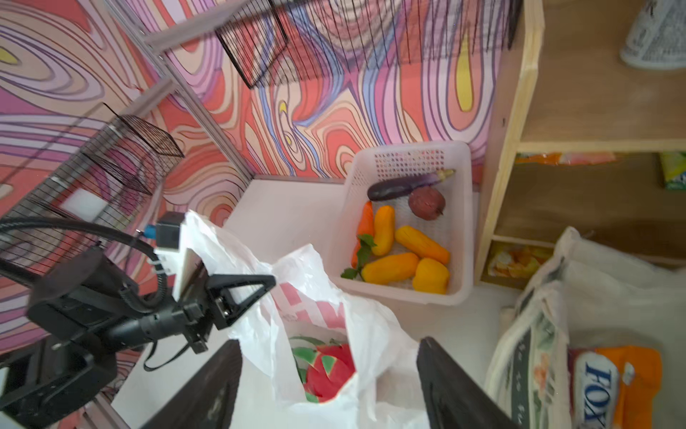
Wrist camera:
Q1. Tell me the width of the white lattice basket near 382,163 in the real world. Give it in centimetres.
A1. 26.3 cm

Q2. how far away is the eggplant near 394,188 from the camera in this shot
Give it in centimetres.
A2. Roughly 60.3 cm.

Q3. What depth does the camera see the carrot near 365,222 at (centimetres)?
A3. It's about 55.3 cm away.

